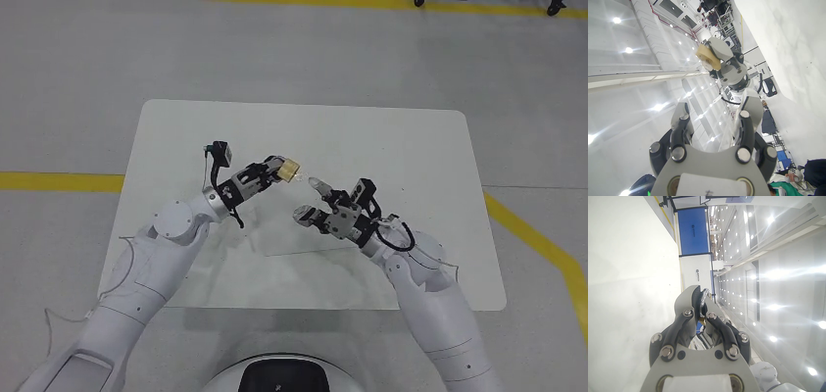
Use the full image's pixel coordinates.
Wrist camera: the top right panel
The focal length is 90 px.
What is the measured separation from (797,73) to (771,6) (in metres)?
0.200

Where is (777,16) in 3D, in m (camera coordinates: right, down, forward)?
(0.177, -0.204, 0.207)

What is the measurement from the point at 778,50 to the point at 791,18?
150 mm

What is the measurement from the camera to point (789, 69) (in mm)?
291

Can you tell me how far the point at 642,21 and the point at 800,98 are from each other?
6039 millimetres

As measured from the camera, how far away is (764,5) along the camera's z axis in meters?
0.237

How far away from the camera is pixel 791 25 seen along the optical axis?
0.177 meters

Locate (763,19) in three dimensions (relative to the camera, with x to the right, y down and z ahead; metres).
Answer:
(0.192, -0.267, 0.290)

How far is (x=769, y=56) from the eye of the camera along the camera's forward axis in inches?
16.16

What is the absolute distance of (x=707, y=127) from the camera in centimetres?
497.9

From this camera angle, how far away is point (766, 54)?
0.438 metres

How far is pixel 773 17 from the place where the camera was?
0.230 meters

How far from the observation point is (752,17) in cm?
37.8
